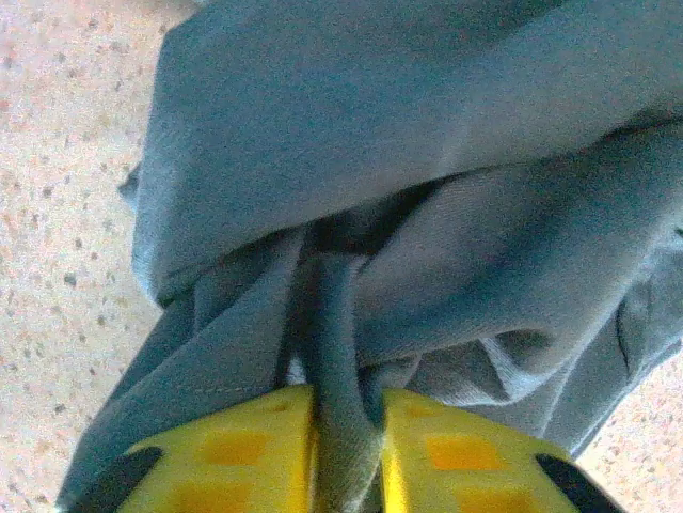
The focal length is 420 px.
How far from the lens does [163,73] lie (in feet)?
0.324

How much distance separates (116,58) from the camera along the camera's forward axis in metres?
0.139

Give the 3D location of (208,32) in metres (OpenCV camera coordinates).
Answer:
(-0.031, -0.053, 0.097)

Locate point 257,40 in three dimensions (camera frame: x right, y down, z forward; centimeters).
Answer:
(-1.9, -4.9, 9.3)

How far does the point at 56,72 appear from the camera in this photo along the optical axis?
133mm

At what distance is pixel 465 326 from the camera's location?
8.3 centimetres

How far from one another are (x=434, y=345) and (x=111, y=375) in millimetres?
108

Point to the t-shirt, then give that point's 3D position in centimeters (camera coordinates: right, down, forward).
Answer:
(342, 428), at (0.0, 3.1, 7.5)

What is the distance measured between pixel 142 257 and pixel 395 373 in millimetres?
62

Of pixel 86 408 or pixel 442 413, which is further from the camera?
pixel 86 408

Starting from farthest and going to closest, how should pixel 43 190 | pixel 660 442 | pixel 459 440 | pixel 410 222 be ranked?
pixel 660 442
pixel 43 190
pixel 410 222
pixel 459 440

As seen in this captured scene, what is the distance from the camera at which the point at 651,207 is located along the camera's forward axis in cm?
9.0

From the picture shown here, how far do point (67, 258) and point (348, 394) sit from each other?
4.20 inches

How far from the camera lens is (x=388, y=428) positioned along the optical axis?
72mm

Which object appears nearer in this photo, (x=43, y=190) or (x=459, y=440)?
(x=459, y=440)

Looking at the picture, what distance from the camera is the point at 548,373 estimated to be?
90 mm

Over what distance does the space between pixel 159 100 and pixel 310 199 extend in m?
0.047

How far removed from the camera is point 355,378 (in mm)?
79
